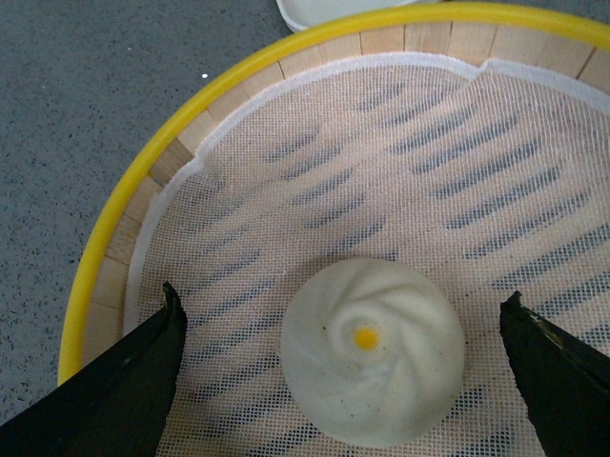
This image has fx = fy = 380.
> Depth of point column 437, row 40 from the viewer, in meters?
approximately 0.148 meters
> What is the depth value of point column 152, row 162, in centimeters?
approximately 14.7 centimeters
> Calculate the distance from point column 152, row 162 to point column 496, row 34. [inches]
approximately 5.4 inches
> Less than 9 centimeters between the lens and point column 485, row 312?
nope
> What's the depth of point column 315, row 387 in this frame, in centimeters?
approximately 10.8 centimeters
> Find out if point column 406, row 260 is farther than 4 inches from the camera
yep
